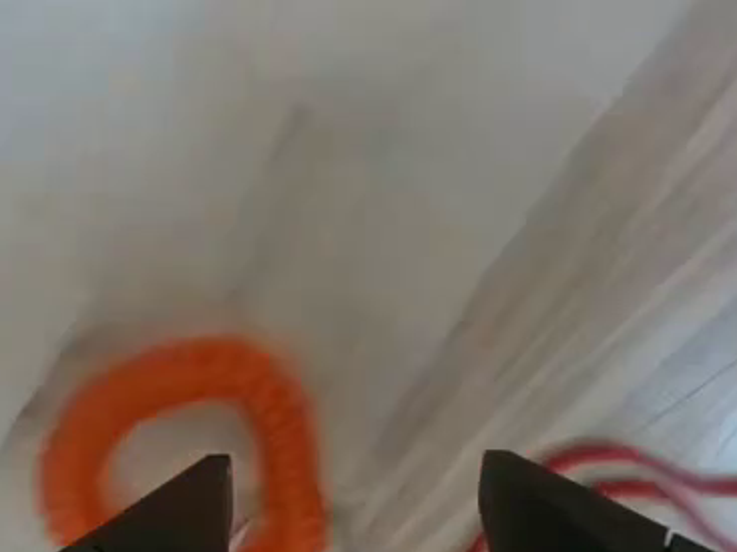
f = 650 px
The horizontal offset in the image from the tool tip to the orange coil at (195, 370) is 28 millimeters left.
